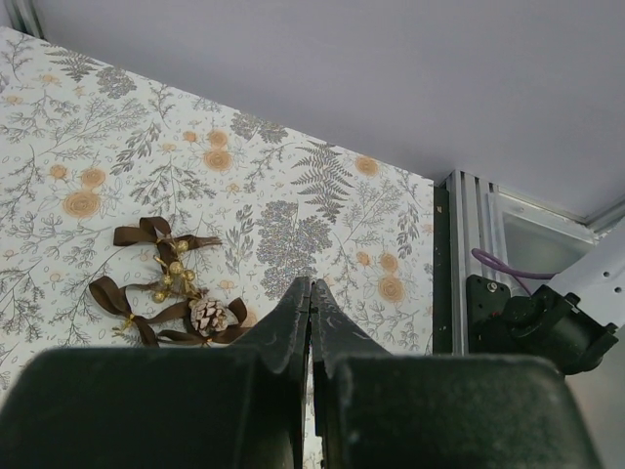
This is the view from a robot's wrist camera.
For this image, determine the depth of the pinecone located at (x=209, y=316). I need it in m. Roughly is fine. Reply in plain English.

The camera is separated from the pinecone located at (x=209, y=316) by 0.39m.

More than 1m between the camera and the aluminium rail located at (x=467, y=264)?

no

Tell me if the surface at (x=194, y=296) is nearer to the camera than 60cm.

yes

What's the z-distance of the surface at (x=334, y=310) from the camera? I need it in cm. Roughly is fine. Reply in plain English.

The surface at (x=334, y=310) lies at roughly 11cm from the camera.

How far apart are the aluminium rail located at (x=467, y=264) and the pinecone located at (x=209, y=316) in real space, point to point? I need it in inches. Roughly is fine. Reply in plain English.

The real-world distance between the aluminium rail located at (x=467, y=264) and the pinecone located at (x=209, y=316) is approximately 16in.

